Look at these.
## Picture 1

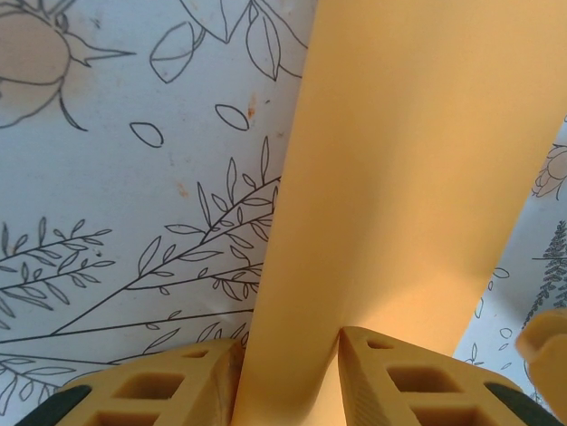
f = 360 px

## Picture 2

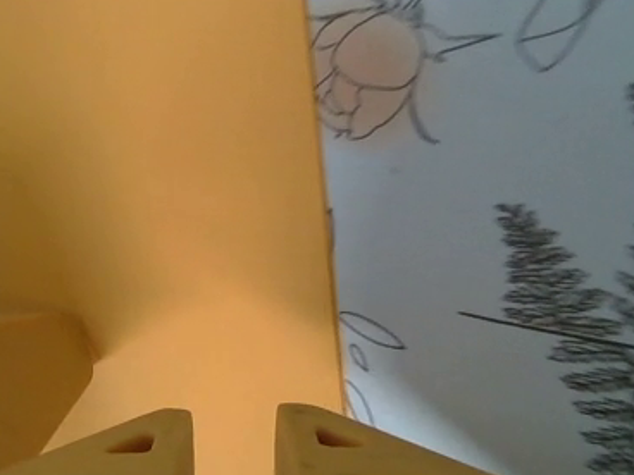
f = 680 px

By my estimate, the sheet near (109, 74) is 12cm from the camera.
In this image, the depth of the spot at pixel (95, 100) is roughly 12cm.
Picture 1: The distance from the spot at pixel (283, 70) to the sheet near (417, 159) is 4cm.
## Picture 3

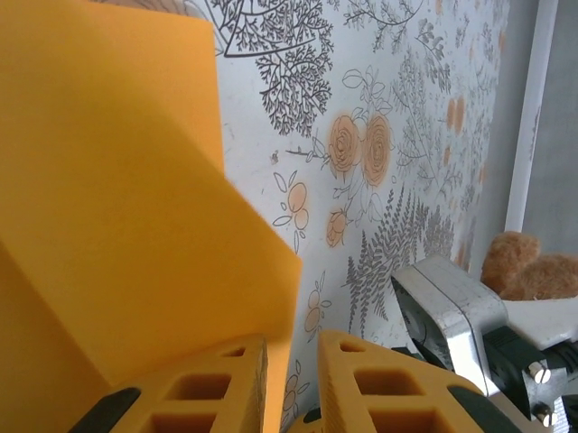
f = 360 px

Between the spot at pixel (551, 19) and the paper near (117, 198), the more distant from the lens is the spot at pixel (551, 19).
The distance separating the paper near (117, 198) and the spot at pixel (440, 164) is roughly 31cm.
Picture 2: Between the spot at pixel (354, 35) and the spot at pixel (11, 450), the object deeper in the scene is the spot at pixel (11, 450).
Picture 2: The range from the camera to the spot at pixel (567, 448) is 9cm.
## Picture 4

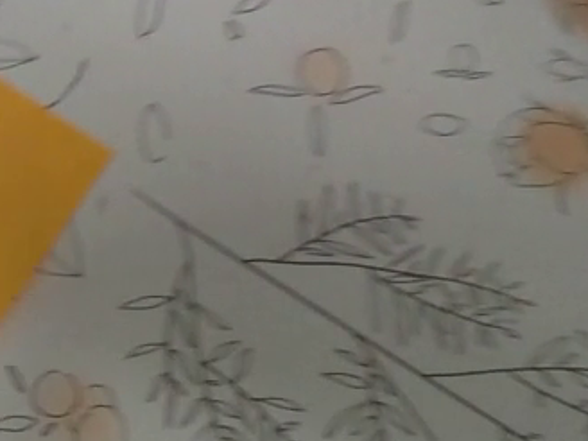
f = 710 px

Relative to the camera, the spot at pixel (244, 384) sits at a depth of 13cm.
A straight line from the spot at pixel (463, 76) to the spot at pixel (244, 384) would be 7cm long.
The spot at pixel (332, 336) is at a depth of 13cm.
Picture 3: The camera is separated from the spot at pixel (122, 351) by 8cm.
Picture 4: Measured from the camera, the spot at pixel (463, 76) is 14cm away.
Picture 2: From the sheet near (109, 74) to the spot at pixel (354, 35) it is 5cm.
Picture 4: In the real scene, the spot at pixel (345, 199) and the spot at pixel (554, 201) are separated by 4cm, point to point.
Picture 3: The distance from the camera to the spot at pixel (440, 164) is 32cm.
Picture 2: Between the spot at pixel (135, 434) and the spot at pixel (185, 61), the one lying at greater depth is the spot at pixel (185, 61).
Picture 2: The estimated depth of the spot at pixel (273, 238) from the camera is 11cm.
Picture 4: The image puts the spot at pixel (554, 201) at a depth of 14cm.
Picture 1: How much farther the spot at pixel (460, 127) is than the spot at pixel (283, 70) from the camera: 2cm.
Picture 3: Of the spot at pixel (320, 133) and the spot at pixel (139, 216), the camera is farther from the spot at pixel (320, 133).
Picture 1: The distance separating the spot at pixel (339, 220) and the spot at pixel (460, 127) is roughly 4cm.
